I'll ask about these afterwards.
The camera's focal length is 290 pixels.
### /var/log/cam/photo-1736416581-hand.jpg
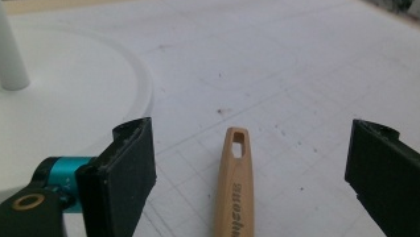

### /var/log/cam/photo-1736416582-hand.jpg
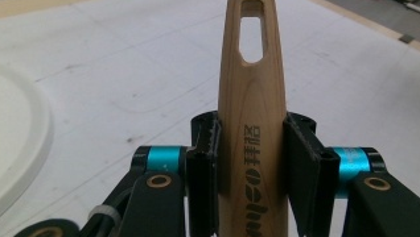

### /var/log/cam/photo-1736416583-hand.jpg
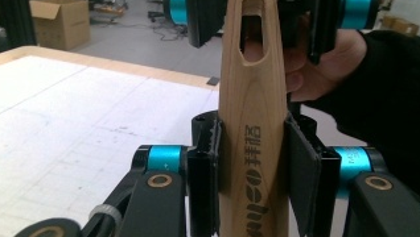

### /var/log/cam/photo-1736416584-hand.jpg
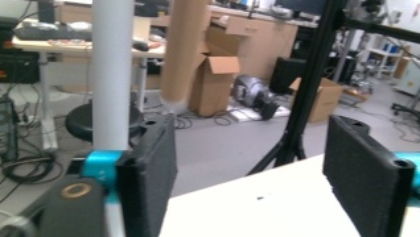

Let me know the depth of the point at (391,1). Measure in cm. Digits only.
467.7

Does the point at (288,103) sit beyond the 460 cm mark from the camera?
No.

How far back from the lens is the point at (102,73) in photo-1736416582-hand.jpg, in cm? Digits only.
30.3

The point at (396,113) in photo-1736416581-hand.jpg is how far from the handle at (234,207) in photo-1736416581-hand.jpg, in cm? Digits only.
23.8

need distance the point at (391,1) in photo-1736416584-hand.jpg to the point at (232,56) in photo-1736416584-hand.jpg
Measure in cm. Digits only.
388.5

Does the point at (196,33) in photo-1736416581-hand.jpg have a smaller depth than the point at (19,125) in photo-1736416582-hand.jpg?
No.

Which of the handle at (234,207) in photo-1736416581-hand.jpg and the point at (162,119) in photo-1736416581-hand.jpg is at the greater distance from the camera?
point at (162,119) in photo-1736416581-hand.jpg

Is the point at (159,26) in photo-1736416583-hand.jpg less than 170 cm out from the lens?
No.

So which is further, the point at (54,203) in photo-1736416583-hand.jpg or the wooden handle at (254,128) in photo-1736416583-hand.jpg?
point at (54,203) in photo-1736416583-hand.jpg

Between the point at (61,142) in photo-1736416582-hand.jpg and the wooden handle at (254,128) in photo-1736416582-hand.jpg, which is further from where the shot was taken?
point at (61,142) in photo-1736416582-hand.jpg

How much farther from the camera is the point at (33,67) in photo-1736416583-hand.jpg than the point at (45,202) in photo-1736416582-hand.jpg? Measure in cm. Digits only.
34.6

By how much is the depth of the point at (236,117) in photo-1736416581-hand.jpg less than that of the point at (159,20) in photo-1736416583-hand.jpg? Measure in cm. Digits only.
354.8

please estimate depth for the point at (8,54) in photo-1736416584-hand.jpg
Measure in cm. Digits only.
237.7

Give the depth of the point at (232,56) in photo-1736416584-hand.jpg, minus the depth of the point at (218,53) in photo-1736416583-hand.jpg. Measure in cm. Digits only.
-41.8

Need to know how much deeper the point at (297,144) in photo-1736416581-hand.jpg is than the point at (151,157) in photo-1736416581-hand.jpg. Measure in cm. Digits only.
14.5

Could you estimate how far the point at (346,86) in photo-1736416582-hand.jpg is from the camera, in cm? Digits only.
36.0

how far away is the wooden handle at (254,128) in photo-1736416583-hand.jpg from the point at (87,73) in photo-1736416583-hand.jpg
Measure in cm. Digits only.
53.9

